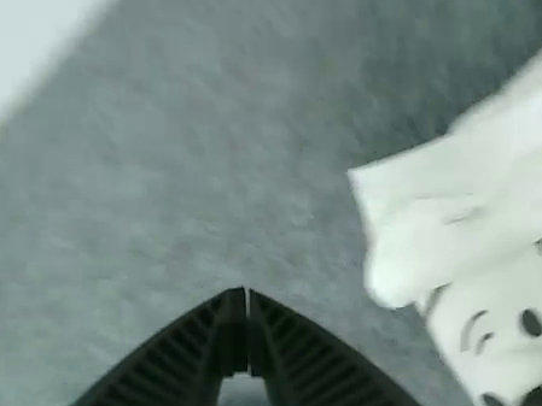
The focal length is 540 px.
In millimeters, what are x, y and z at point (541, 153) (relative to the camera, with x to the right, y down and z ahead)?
(82, -15, 165)

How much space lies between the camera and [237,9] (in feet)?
1.143

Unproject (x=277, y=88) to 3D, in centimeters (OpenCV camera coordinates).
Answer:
(0.4, -7.0, 33.4)

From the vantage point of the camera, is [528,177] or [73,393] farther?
[73,393]

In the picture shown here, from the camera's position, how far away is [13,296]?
38.8 centimetres

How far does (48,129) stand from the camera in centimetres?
39.3

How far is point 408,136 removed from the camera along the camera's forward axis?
0.302m

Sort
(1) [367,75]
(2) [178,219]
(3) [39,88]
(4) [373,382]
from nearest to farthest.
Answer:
(4) [373,382], (1) [367,75], (2) [178,219], (3) [39,88]

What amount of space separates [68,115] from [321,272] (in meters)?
0.214

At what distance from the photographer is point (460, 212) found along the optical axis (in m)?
0.189

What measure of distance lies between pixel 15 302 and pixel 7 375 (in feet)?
0.165

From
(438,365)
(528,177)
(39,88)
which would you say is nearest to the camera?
(528,177)

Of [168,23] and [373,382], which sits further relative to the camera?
[168,23]

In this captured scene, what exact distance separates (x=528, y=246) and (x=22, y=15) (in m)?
0.328

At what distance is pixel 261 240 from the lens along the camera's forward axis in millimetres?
327

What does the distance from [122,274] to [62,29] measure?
174 mm

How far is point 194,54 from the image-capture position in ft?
1.169

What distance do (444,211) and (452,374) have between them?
0.127 m

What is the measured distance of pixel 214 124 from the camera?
1.137 ft

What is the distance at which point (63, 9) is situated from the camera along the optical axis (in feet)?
1.209

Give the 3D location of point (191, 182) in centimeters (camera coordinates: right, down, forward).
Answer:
(-5.1, -1.3, 34.8)

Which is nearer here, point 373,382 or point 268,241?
point 373,382

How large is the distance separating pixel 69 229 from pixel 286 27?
199 millimetres
